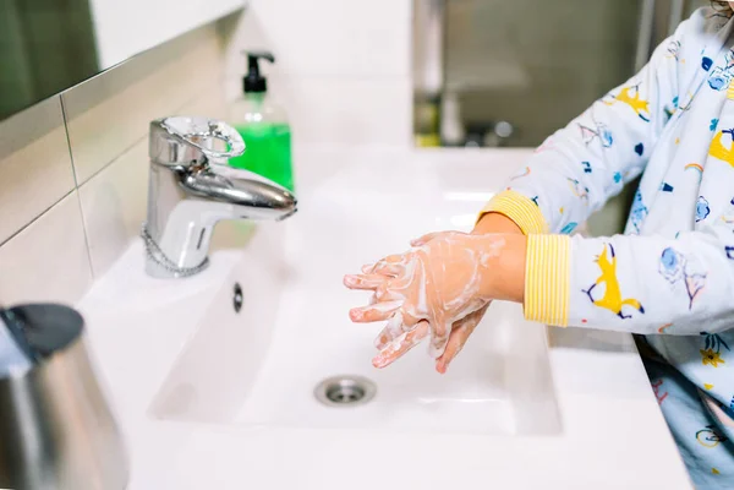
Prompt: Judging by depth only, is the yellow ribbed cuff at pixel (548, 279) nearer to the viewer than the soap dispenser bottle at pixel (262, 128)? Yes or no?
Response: yes

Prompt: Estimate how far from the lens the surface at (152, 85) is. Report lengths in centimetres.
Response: Estimated at 125.1 cm.

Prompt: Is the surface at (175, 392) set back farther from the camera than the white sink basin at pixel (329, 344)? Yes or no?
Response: no

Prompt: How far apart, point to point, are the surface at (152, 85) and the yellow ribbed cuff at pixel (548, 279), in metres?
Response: Roughly 0.514 m.

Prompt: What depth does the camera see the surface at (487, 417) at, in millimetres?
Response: Maybe 1161 mm.

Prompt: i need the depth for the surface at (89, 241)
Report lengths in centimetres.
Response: That's 112.5 cm.

